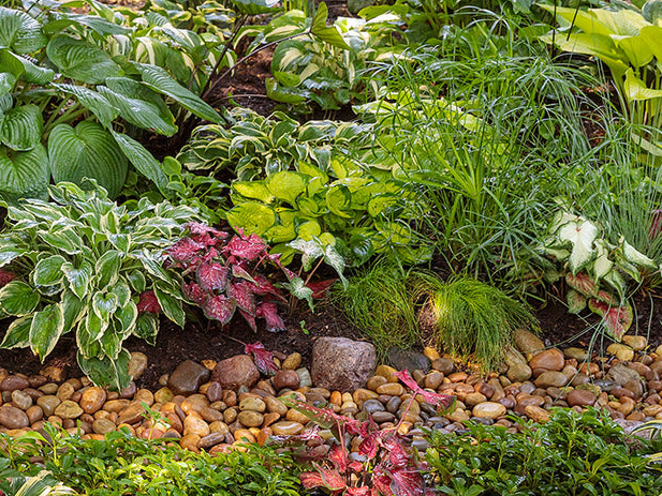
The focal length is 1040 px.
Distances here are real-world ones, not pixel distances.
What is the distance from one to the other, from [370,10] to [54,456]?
259cm

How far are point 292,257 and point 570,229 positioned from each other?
2.53 feet

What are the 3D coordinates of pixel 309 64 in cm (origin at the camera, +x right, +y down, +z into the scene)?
(-8, -68, 383)

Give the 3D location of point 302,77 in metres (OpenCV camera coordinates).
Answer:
(-0.11, -0.62, 3.79)

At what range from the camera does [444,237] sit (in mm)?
3093

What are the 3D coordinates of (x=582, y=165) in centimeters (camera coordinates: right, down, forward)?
(73, -25, 317)

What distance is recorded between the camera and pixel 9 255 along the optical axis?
8.59ft

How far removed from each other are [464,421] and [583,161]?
3.13ft

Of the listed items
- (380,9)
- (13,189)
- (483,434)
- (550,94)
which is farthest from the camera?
(380,9)

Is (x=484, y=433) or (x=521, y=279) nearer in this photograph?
(x=484, y=433)

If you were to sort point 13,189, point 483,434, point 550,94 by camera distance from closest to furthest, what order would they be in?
1. point 483,434
2. point 13,189
3. point 550,94

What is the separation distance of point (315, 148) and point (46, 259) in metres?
1.03

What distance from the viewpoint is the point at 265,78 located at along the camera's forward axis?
4067 millimetres

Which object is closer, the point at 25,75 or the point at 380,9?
the point at 25,75

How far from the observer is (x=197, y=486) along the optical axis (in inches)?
84.9

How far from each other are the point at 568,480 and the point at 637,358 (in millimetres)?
804

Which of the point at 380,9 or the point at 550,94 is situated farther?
the point at 380,9

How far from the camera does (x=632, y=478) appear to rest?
235cm

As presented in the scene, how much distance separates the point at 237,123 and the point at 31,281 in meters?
0.99

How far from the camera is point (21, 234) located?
2.71 m

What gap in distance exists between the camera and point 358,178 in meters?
3.11

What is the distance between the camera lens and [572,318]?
310 centimetres

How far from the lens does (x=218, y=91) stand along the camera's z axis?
3950 millimetres
